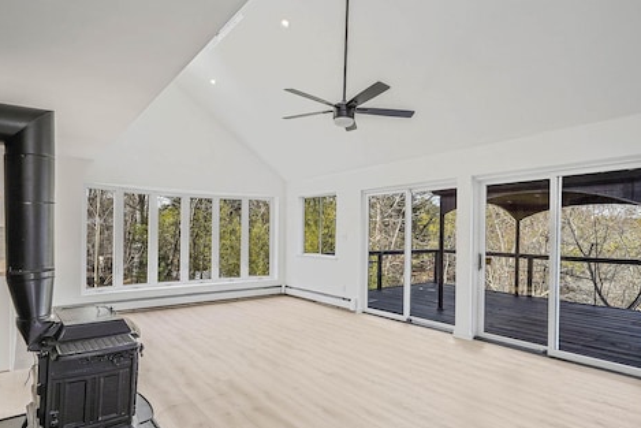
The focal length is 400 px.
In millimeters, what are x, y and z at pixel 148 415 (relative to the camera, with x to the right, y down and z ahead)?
(-1178, 1379, 2690)

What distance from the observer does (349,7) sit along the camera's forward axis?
3.87m

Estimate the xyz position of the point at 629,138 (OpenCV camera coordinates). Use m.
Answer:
(2.83, -0.68, 3.65)

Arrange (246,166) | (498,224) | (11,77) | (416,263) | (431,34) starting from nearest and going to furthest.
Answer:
(11,77) < (431,34) < (498,224) < (416,263) < (246,166)

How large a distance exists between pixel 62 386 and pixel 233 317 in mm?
3948

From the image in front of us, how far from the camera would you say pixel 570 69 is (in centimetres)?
346

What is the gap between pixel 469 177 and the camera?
494 cm

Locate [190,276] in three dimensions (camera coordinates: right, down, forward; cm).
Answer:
(-227, 111, 696)

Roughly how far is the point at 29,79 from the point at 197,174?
4.21 meters

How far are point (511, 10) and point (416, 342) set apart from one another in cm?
347

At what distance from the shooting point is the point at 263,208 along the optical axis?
7.92 m

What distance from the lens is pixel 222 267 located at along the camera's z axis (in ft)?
24.0

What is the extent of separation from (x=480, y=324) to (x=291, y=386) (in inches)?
106

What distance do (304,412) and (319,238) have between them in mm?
4654

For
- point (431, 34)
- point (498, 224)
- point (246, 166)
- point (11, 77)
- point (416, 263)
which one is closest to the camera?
point (11, 77)

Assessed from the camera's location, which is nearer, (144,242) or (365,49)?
(365,49)

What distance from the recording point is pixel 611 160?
3.81 m

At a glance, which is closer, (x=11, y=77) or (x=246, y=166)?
(x=11, y=77)

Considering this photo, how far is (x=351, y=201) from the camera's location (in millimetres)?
6580

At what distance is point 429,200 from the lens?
18.5 ft

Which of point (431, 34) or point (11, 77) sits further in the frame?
point (431, 34)

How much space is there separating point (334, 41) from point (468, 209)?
2533mm

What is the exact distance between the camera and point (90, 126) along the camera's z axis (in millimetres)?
3887
